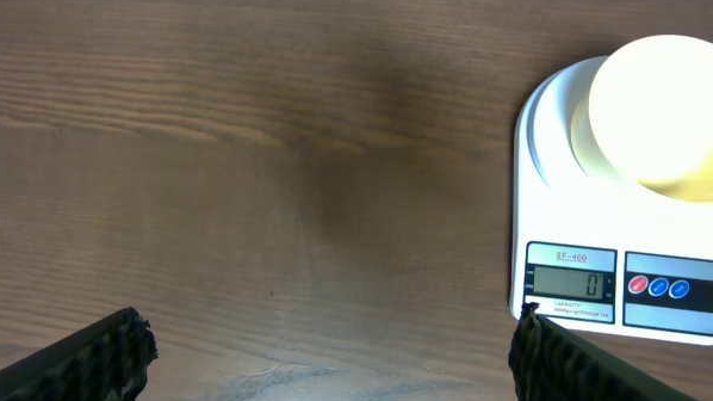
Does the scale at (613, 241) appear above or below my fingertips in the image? Above
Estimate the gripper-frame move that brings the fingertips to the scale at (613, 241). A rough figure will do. Right: 0.21m, down: 0.08m, forward: 0.18m
